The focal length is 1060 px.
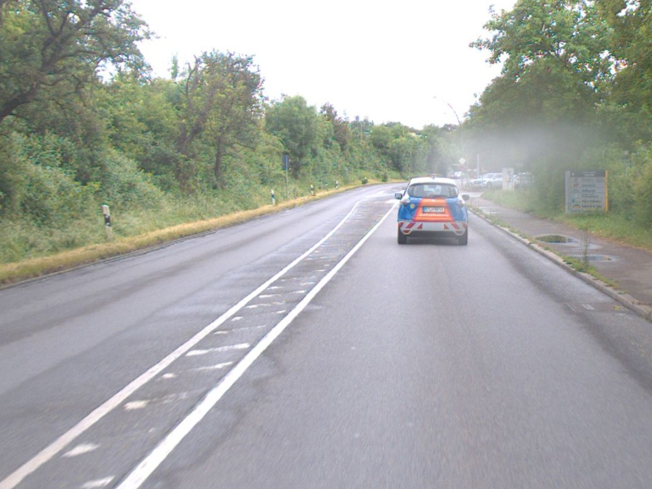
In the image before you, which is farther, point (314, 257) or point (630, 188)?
point (630, 188)

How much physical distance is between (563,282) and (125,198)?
83.6 feet

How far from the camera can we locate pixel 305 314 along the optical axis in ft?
39.7

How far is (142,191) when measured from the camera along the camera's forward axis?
40.9m

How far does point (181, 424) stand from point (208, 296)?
7.50m

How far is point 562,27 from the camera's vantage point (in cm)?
4075

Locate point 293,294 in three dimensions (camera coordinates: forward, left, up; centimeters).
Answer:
(1402, 42, -62)

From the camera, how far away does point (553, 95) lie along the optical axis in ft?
147

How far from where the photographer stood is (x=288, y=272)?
57.1 ft

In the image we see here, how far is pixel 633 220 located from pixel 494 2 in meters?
16.1

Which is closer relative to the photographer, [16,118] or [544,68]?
[16,118]

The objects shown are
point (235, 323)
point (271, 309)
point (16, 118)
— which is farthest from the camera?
point (16, 118)

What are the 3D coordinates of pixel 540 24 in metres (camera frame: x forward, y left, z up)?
(42.52, -8.81, 8.64)

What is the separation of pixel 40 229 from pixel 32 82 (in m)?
3.40

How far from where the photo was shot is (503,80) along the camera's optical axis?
4248 cm

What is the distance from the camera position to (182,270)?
61.5 ft

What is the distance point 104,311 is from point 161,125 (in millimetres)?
39413

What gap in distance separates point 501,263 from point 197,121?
30953mm

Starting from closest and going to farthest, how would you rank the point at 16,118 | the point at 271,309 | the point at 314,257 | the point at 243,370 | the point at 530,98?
the point at 243,370, the point at 271,309, the point at 314,257, the point at 16,118, the point at 530,98

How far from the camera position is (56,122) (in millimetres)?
30935

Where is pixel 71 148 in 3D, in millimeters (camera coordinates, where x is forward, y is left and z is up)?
(36371, 8408, 3067)

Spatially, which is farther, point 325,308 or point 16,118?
point 16,118

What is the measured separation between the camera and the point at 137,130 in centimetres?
4720
